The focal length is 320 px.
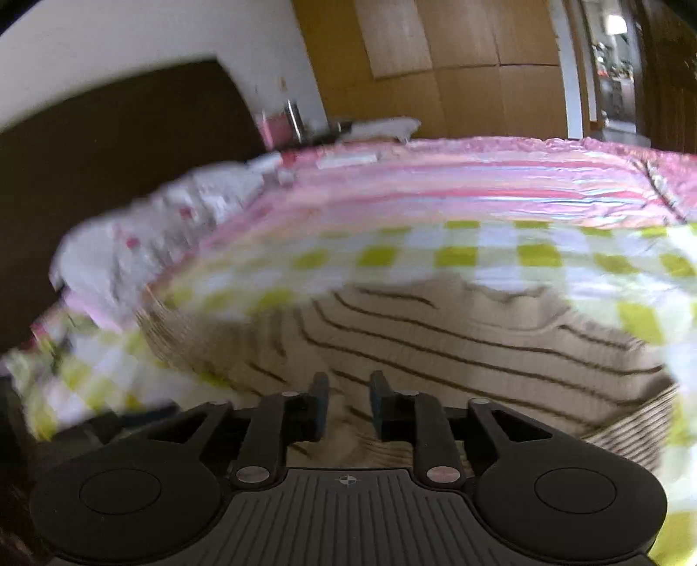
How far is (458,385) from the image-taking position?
0.247 m

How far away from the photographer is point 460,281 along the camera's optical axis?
1.141 feet

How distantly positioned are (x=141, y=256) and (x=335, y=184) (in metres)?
0.537

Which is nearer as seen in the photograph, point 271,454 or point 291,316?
point 271,454

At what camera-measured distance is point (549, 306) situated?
274 millimetres

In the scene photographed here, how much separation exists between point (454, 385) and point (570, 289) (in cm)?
18.3

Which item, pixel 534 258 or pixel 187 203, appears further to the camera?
pixel 187 203

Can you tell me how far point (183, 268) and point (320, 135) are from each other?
3.469 ft

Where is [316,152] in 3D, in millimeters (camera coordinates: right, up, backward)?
(-138, 612, -1241)

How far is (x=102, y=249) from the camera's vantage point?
0.518 m

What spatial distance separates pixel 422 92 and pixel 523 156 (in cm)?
142.8

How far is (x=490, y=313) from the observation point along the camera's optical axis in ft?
0.972

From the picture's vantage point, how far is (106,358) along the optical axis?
42.5 centimetres

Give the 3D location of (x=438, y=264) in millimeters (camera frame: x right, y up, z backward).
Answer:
(112, 47, -404)

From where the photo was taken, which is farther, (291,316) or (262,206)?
(262,206)

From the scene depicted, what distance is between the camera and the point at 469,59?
1.499 m

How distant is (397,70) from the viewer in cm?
171.7

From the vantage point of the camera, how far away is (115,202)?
80.1 cm

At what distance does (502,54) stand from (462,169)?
4.982ft

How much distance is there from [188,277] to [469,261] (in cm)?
50.7

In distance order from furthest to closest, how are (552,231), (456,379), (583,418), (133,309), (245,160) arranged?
(245,160), (133,309), (552,231), (456,379), (583,418)

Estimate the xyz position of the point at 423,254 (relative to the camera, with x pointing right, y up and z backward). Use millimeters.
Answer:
(100, 62, -431)

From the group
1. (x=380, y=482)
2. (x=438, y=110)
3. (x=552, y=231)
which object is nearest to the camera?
(x=380, y=482)
